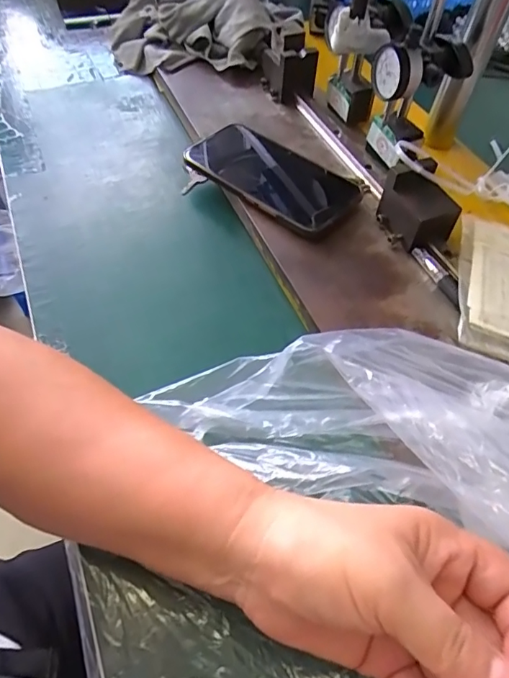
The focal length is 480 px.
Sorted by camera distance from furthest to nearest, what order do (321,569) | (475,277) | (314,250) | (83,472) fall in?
(314,250) → (475,277) → (83,472) → (321,569)

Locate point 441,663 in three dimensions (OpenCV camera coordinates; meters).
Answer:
(0.068, 0.118, 0.182)

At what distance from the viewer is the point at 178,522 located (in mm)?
227

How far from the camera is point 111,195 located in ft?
1.507

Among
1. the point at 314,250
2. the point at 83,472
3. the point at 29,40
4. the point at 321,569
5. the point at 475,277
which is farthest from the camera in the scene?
the point at 29,40

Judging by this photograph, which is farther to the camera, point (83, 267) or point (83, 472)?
point (83, 267)

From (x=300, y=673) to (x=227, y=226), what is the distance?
1.115ft

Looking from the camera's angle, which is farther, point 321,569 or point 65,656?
point 65,656

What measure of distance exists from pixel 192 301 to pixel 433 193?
0.220 meters

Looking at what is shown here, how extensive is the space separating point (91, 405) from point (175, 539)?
81mm

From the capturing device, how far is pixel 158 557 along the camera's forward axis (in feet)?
0.782

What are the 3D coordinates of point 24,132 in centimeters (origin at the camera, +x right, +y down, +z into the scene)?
(-25.1, -22.6, 51.8)

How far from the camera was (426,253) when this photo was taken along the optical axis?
1.261 feet

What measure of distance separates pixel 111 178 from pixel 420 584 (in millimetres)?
430

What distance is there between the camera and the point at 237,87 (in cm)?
54.3

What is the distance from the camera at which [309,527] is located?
0.209 metres

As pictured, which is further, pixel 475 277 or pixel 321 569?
pixel 475 277

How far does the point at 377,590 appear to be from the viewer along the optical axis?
0.616 ft

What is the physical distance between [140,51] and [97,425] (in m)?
0.523

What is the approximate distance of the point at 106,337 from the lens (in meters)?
0.418

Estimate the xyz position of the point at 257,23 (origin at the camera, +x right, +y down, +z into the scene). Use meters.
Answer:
(0.003, -0.350, 0.519)

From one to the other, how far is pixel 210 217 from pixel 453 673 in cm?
38.0

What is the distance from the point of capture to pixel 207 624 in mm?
260
